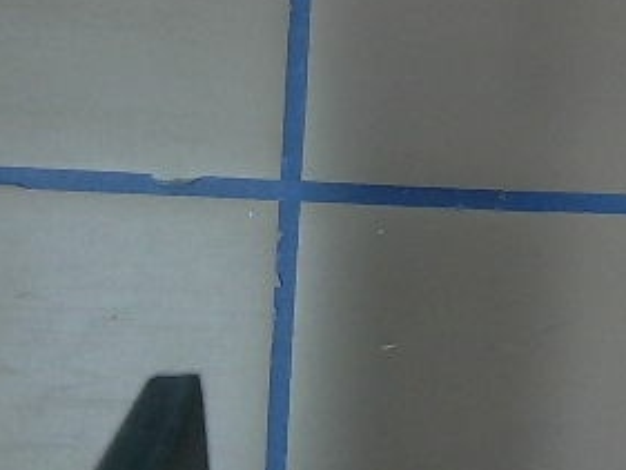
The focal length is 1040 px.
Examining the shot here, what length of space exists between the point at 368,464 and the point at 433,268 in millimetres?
101

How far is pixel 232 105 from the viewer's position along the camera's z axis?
487 millimetres

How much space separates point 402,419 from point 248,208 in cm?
12.7

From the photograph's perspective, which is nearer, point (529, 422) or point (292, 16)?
point (292, 16)

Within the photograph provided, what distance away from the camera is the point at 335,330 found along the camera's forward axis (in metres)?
0.505

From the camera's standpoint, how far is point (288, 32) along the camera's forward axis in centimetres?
47.9

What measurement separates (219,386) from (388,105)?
6.13 inches

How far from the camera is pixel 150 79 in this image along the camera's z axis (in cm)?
48.6

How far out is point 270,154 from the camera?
49.0cm

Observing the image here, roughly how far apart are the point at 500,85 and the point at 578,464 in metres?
0.191

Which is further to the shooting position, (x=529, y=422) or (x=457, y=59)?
(x=529, y=422)

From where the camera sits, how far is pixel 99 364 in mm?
512

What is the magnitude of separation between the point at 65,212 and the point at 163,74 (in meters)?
0.078

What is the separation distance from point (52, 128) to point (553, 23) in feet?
0.774

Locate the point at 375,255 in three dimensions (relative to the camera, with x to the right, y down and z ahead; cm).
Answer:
(3.0, 0.9, 49.7)

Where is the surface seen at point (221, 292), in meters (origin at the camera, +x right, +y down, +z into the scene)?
(-0.042, 0.027, 0.503)

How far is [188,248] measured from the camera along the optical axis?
0.500m

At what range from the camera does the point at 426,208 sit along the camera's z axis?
49.2cm

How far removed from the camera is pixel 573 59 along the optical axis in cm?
47.6

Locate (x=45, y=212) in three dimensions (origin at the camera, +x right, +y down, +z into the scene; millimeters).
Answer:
(-122, -11, 499)
